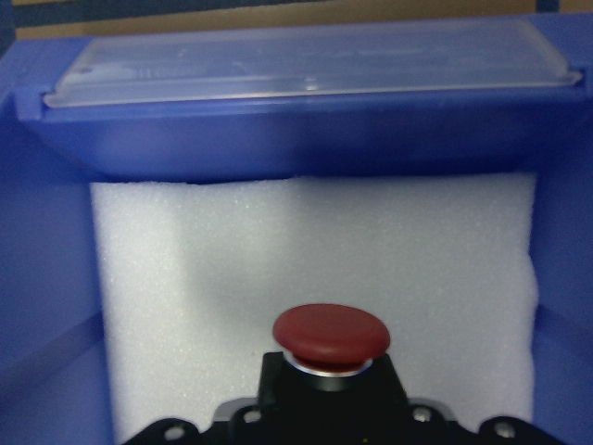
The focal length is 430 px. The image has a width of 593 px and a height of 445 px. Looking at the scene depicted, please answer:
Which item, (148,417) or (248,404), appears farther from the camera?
(148,417)

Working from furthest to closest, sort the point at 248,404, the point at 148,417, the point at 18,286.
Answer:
1. the point at 148,417
2. the point at 18,286
3. the point at 248,404

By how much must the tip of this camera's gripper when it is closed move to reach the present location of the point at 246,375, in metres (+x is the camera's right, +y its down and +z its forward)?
(-0.039, 0.018, 0.054)

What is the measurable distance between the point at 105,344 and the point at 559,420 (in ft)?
0.710

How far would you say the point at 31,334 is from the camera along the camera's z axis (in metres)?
0.170

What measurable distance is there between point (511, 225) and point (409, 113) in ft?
0.302

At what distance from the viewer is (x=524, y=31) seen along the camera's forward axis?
0.179 m

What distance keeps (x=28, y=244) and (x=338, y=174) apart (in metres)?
0.133

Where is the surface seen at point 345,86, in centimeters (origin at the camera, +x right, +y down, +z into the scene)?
(1.6, -4.9, 15.4)

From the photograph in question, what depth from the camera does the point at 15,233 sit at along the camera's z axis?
161mm

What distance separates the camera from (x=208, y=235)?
0.210 meters

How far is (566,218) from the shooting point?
0.604ft

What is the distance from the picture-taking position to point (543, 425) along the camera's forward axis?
0.204 metres

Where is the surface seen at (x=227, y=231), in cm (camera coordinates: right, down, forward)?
(-3.6, 0.5, 20.9)

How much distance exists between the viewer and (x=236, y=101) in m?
0.150

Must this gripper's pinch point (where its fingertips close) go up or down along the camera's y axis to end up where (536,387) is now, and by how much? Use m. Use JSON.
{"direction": "down", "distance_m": 0.023}

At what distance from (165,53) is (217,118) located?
43 mm

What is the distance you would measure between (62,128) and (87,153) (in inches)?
0.82

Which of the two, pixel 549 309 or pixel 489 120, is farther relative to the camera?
pixel 549 309

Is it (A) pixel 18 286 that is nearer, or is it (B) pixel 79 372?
(A) pixel 18 286

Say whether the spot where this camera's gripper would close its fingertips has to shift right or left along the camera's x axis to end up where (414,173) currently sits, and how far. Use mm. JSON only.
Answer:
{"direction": "right", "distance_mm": 42}

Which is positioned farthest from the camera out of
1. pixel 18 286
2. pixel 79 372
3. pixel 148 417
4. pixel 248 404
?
pixel 148 417

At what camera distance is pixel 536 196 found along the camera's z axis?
0.678 feet

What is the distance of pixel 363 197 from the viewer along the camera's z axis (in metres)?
0.205

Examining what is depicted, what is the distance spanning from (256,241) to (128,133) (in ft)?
0.252

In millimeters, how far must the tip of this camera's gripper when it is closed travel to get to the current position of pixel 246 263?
73

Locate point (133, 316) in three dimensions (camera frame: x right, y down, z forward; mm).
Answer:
(-84, 48, 215)
